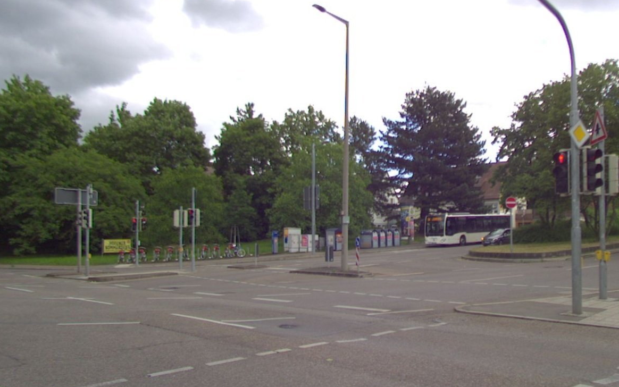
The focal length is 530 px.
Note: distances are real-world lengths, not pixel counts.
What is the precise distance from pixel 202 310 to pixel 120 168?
44.9 meters

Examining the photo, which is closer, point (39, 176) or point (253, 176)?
point (39, 176)

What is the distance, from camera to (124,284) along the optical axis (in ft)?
64.7

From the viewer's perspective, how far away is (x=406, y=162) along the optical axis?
2317 inches

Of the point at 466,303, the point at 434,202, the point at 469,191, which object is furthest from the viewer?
the point at 434,202

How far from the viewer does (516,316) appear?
8872 mm

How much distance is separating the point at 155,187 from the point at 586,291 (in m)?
48.4

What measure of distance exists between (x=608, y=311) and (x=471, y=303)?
261cm

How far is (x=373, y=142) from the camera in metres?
73.6

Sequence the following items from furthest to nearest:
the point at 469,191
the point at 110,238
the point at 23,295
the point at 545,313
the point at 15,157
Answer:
the point at 469,191
the point at 15,157
the point at 110,238
the point at 23,295
the point at 545,313

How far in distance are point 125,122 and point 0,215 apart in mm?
14382

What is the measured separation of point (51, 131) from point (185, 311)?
4662cm

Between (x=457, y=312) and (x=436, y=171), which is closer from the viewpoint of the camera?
(x=457, y=312)

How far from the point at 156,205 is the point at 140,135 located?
1890 cm

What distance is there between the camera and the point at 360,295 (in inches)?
514

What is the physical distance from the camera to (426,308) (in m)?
10.3

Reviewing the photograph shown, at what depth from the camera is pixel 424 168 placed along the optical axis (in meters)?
65.2

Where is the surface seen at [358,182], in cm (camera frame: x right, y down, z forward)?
(463, -103, 4905)

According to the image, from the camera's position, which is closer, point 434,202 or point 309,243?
point 309,243

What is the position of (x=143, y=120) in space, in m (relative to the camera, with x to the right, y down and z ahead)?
(-16.54, -7.09, 56.99)

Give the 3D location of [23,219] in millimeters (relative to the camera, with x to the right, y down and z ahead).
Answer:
(-25184, 2427, 50623)

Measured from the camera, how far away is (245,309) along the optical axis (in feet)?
36.2

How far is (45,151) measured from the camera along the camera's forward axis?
51.2m
